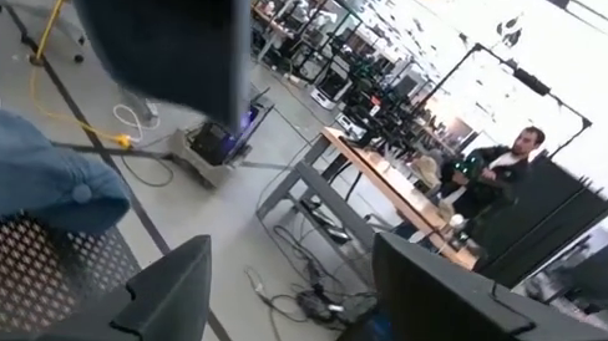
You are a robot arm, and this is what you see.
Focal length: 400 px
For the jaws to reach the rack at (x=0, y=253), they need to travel 25 cm to the left, 15 cm down and 24 cm forward.
